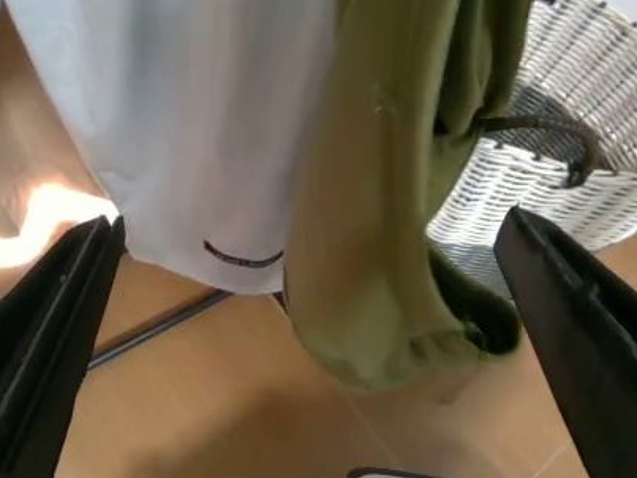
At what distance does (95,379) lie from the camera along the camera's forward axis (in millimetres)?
738

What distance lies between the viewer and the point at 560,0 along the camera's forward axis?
0.690 metres

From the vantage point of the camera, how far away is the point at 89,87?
1.449 ft

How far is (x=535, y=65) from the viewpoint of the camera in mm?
746

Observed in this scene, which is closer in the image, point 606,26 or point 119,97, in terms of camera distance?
point 119,97

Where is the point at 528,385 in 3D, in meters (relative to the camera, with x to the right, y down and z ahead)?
(0.339, 0.239, 0.866)

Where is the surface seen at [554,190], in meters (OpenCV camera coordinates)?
(0.226, -0.046, 0.522)

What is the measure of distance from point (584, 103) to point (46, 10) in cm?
67.4

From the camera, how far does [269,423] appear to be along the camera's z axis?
764 mm

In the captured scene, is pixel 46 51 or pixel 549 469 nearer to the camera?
pixel 46 51

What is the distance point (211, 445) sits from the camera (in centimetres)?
72.6

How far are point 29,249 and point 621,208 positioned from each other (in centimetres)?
82.1

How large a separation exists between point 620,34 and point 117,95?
2.020 feet

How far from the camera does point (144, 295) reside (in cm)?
82.0

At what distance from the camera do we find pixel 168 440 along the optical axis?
0.716m

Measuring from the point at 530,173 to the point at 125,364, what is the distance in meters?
0.608

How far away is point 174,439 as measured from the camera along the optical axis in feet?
2.360

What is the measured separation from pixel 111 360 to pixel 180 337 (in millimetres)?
110

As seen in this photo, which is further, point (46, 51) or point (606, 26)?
point (606, 26)

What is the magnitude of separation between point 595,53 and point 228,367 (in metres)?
0.674

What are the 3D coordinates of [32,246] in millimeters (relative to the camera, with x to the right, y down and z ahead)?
(-470, 11, 806)
